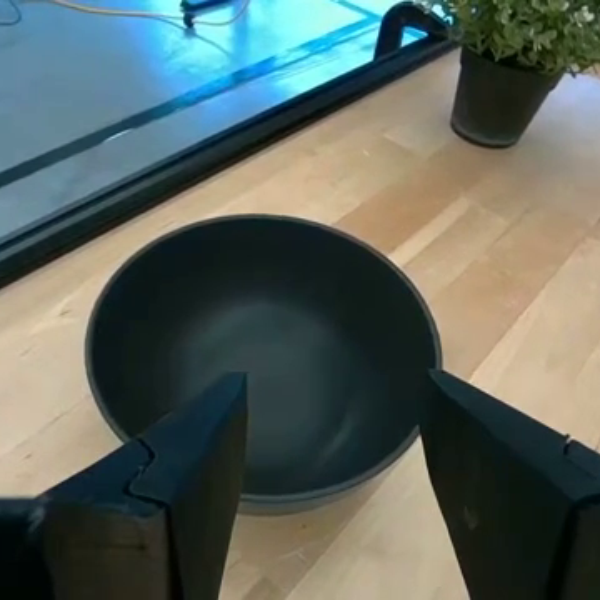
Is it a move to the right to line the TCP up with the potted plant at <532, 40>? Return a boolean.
True
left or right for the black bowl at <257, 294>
left
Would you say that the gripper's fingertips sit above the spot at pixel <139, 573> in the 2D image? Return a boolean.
True
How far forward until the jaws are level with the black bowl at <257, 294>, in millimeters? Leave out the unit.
189
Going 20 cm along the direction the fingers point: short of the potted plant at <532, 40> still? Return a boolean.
True
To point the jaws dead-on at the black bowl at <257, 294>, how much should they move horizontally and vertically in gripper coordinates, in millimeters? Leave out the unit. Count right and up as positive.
[-27, -42]
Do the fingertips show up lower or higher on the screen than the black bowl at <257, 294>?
Lower
